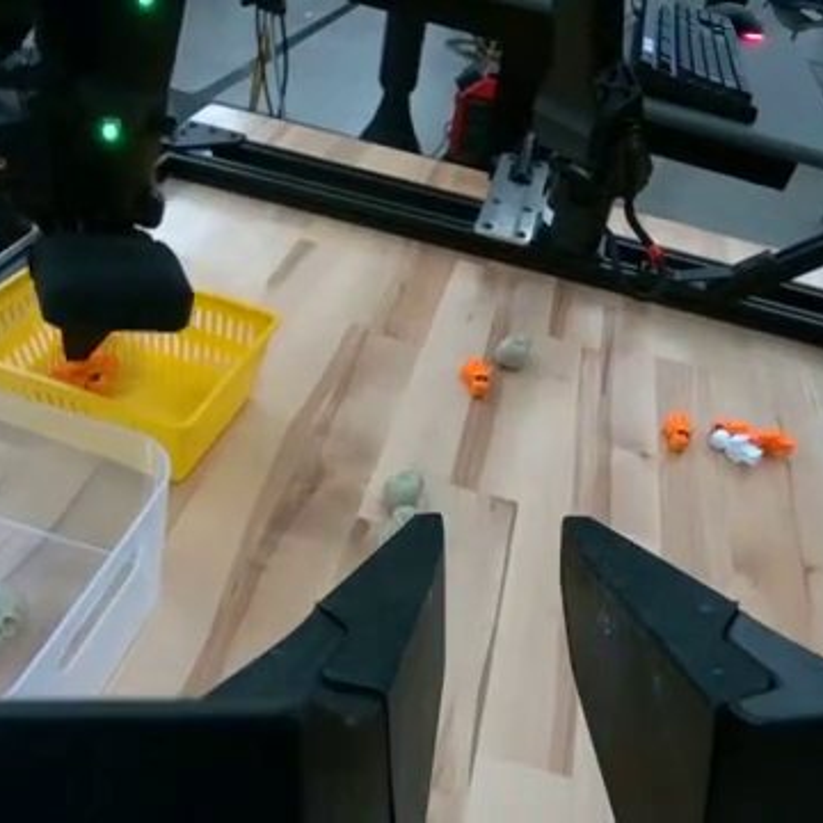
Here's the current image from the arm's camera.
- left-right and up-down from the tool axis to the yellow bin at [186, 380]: 17.0 cm to the left and 8.1 cm down.
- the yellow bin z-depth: 46.6 cm.
